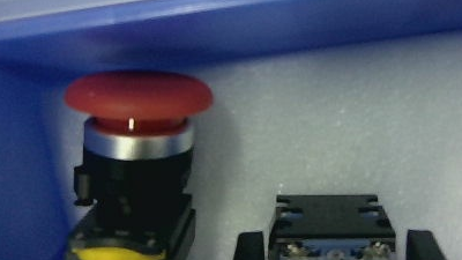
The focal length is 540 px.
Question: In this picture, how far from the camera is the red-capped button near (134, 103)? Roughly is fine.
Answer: 14 centimeters

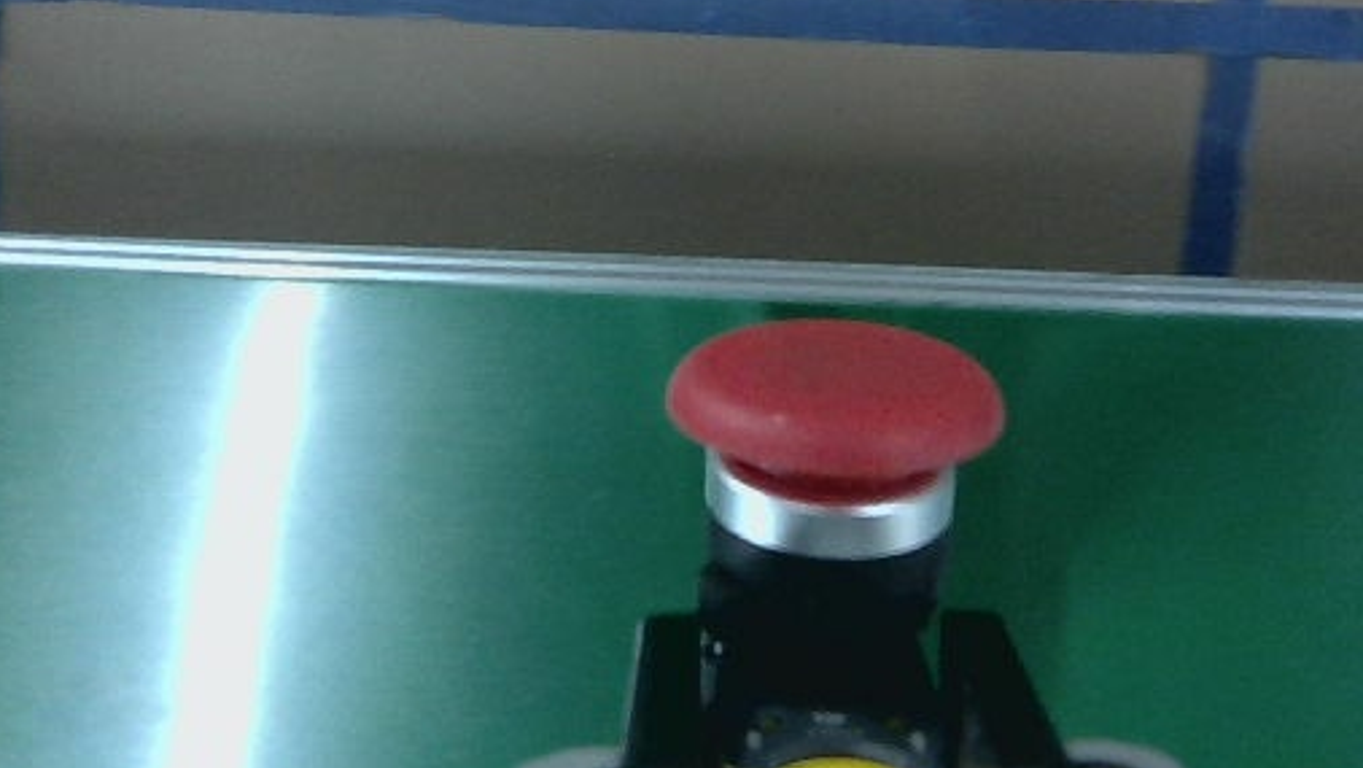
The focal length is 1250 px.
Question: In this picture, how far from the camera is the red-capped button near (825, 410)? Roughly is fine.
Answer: 14 centimeters

